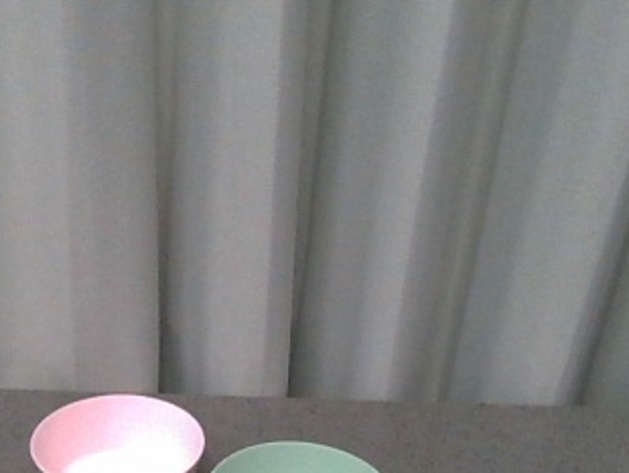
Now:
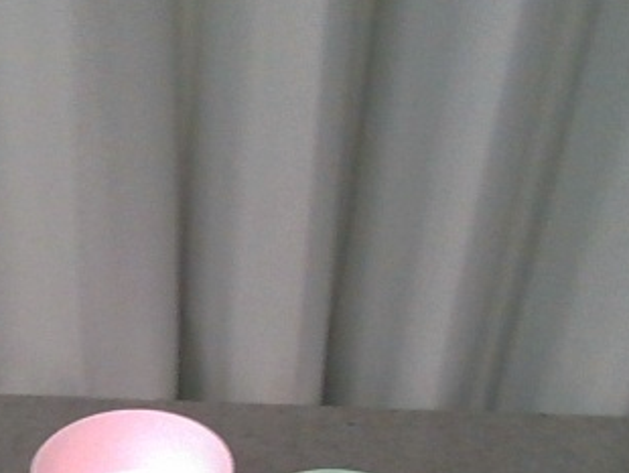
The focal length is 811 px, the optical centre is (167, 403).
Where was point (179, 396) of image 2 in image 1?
[160, 391]
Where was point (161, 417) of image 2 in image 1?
[143, 401]
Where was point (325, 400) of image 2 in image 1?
[290, 393]
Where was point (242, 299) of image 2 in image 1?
[215, 301]
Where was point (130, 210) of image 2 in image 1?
[116, 222]
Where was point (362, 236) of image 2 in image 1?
[320, 246]
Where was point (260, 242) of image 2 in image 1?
[230, 250]
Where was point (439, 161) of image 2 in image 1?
[384, 179]
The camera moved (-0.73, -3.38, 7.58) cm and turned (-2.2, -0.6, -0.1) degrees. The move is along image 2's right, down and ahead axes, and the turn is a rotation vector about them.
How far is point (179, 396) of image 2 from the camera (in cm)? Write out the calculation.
Same point in image 1: (160, 391)
Lens distortion: small
With the camera's turn undone = (160, 391) rotated by (2.2, 0.6, 0.1) degrees = (169, 360)
Parallax in y = 360 − 396 = -36 px
Pixels from centre = 360 − 403 = -43 px
Depth = (focal length × move down − pixels from centre × move ahead) ÷ parallax = (811 × (-3.38) − (-43) × 7.58) ÷ (-36) = (-2741.18 − (-325.94)) ÷ (-36) = -2415.24 ÷ (-36) = 67.1 cm
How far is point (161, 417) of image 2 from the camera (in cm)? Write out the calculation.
Same point in image 1: (143, 401)
Lens distortion: small
With the camera's turn undone = (143, 401) rotated by (2.2, 0.6, 0.1) degrees = (152, 370)
Parallax in y = 370 − 417 = -47 px
Pixels from centre = 370 − 403 = -33 px
Depth = (focal length × move down − pixels from centre × move ahead) ÷ parallax = (811 × (-3.38) − (-33) × 7.58) ÷ (-47) = (-2741.18 − (-250.14)) ÷ (-47) = -2491.04 ÷ (-47) = 53.0 cm
